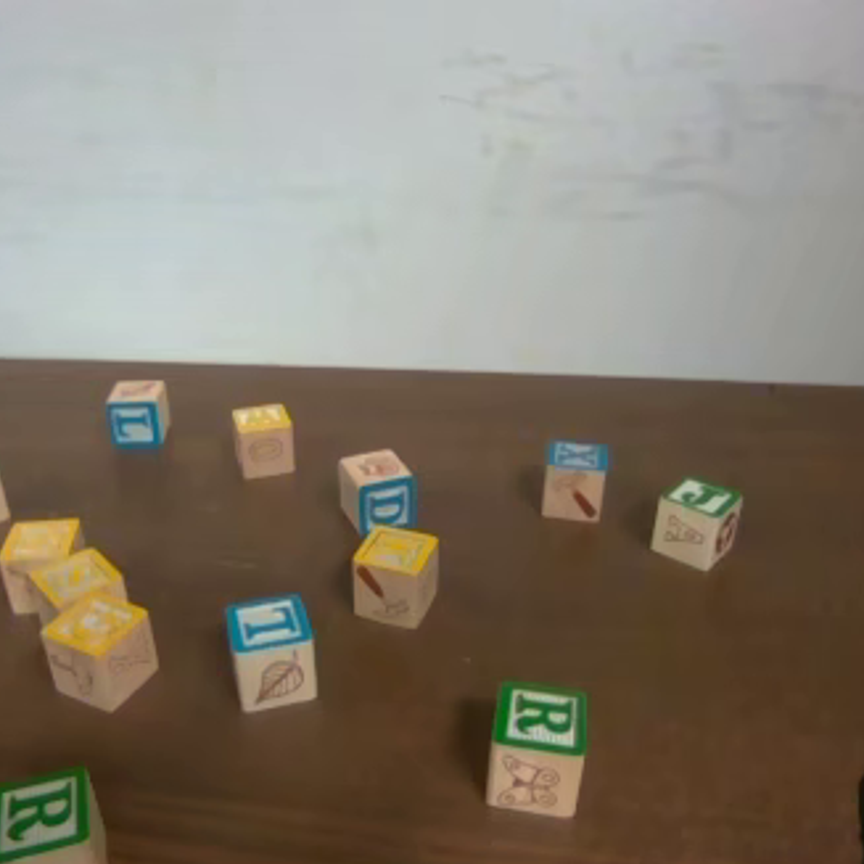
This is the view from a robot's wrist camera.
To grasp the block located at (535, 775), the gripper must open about 3.1 centimetres.
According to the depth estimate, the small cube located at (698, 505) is 41.2 centimetres from the camera.
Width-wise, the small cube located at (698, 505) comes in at 3.5 centimetres.
